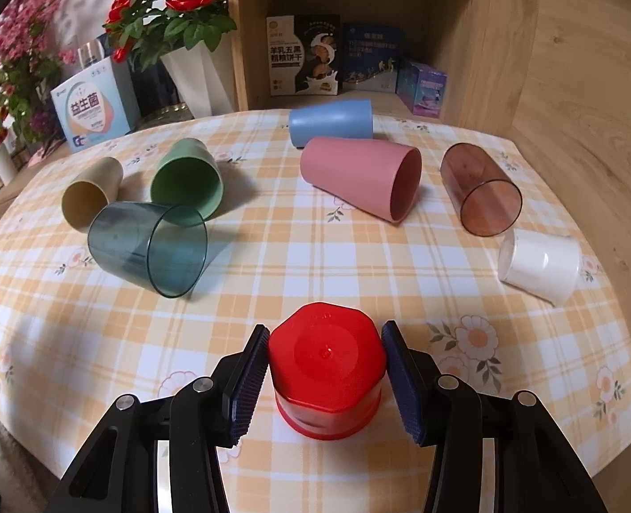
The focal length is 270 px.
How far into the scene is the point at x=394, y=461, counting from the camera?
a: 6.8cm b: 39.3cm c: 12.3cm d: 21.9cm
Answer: c
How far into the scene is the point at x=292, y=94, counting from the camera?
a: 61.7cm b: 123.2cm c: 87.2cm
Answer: a
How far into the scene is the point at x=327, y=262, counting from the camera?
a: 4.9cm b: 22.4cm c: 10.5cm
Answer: b
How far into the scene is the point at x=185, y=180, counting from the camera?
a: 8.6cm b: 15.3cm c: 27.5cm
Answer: c
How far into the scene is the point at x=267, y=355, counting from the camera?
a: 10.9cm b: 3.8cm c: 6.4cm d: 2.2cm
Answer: a
